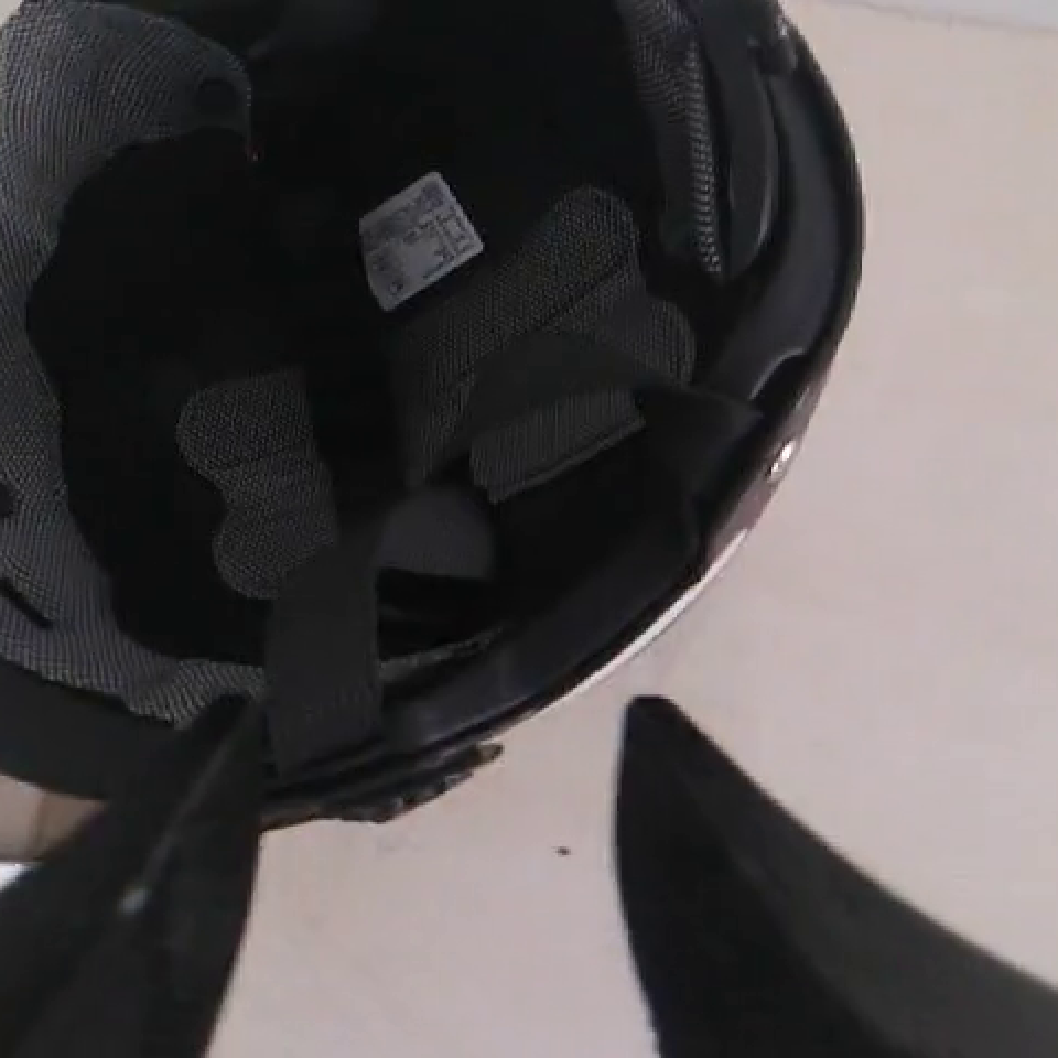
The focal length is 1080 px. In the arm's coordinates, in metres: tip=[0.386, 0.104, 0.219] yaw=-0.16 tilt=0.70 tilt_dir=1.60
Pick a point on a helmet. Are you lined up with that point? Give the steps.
Helmet: pixel (347, 373)
Where the gripper would land if lowered vertically: (547, 824)
Offset right in the picture: about -0.061 m
Offset up in the picture: about 0.137 m
Picture right, in the arm's axes = (cos(yaw), sin(yaw)) = (cos(-0.16), sin(-0.16)) = (0.987, -0.159)
Picture up, in the arm's axes = (-sin(yaw), cos(yaw)) = (0.159, 0.987)
Move = offset right * picture right + offset up * picture up = -0.061 * (0.987, -0.159) + 0.137 * (0.159, 0.987) = (-0.038, 0.145) m
Target = tip + move = (0.386, 0.104) + (-0.038, 0.145) = (0.348, 0.249) m
Distance to move = sqrt((-0.038)^2 + 0.145^2) = 0.150 m
Lined up (within 0.02 m)? 0.150 >= 0.02, so no
